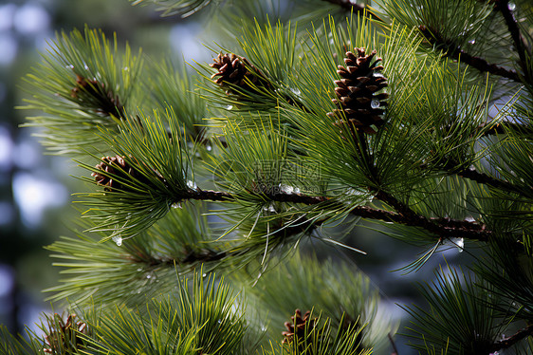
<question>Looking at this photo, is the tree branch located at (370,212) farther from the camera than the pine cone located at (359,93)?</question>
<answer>yes</answer>
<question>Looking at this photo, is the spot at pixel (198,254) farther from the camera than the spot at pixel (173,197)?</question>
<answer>yes</answer>
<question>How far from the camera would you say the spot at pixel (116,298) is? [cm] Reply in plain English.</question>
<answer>Approximately 53 centimetres.</answer>
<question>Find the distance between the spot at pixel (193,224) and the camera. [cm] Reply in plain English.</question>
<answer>I'd estimate 55 centimetres.</answer>
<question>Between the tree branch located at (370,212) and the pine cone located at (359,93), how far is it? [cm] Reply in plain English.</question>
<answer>That's roughly 10 centimetres.</answer>
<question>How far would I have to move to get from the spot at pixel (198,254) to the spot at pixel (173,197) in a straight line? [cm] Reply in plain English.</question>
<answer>13 centimetres or so.</answer>
